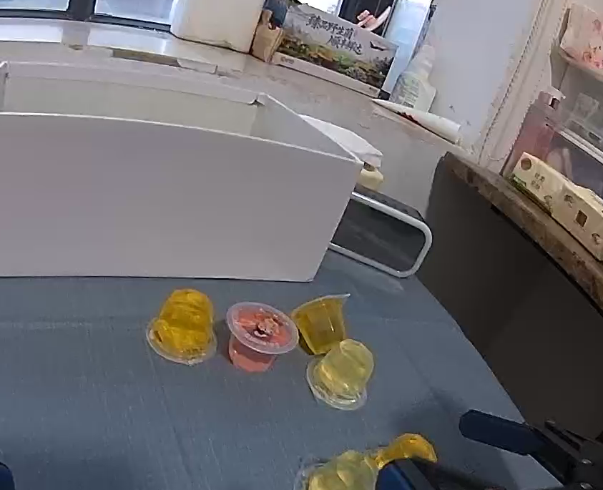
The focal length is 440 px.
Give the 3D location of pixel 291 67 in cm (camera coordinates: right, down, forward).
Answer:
(-0.4, -39.3, 92.0)

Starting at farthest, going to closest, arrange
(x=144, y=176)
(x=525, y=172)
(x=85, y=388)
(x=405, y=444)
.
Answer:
(x=525, y=172), (x=144, y=176), (x=405, y=444), (x=85, y=388)

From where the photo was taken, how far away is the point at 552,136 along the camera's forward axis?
0.85 m

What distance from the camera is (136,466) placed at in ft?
0.59

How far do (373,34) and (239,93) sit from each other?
62.8 cm

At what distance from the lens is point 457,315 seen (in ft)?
3.85

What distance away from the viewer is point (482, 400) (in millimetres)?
354

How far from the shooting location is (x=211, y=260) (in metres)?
0.33

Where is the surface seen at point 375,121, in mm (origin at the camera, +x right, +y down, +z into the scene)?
(130, -210, 718)

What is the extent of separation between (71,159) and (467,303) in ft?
3.70

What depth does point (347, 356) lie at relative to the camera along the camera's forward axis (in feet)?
0.92

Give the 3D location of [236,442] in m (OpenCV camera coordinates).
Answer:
(-0.033, 0.106, 0.219)

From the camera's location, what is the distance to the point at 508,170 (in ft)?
2.94

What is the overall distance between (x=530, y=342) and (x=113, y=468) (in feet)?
4.29

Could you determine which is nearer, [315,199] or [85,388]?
[85,388]

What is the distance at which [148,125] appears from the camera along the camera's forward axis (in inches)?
9.85

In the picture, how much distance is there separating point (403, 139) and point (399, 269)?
36.7cm

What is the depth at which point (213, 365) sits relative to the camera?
0.26 m

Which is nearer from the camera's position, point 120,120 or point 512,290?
point 120,120

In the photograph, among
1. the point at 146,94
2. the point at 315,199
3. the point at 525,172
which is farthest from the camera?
the point at 525,172

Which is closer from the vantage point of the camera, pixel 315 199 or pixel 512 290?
pixel 315 199

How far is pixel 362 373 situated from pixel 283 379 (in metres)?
0.05

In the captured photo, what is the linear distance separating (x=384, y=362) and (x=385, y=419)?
0.06 metres
